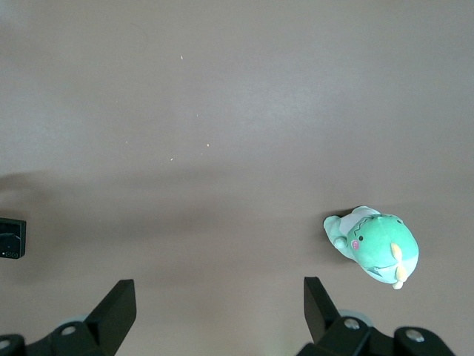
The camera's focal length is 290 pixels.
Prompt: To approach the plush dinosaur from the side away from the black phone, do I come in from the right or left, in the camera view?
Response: right

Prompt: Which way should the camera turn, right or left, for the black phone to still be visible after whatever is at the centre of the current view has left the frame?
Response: left

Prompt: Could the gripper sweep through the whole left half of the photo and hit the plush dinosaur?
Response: no

